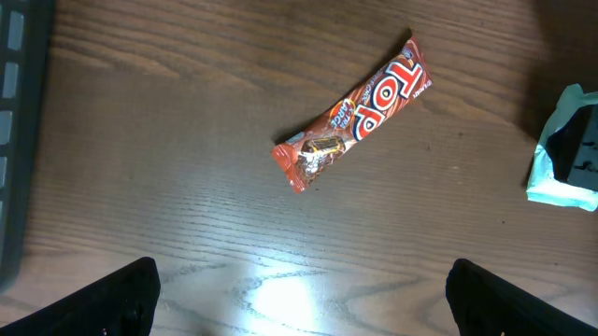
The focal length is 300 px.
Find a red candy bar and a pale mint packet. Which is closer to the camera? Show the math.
Red candy bar: at (310, 150), depth ~ 28.2 cm
Pale mint packet: at (551, 191), depth ~ 32.6 cm
Depths: 28.2 < 32.6
Answer: red candy bar
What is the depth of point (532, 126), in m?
0.327
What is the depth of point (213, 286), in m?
0.317
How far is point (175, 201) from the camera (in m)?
0.301
